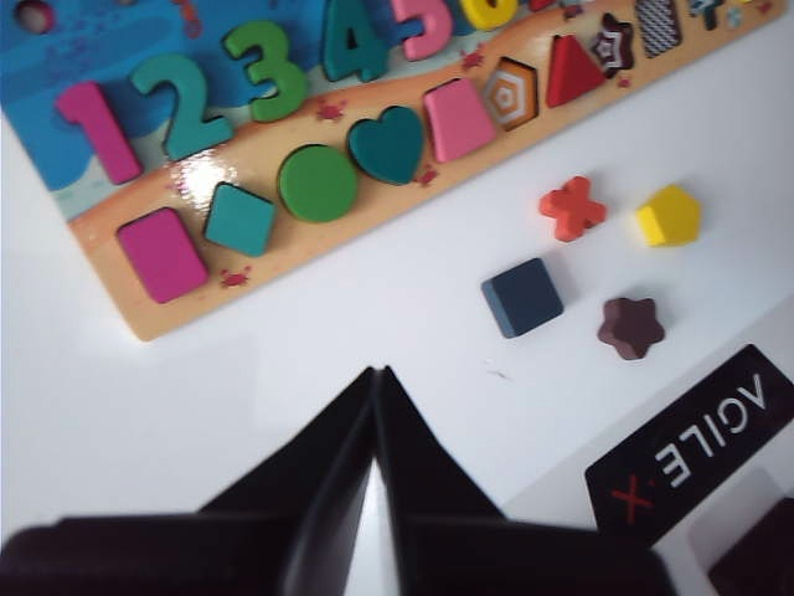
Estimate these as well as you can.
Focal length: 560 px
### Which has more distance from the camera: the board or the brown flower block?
The brown flower block

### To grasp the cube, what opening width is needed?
Around 35 mm

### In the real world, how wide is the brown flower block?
Around 34 mm

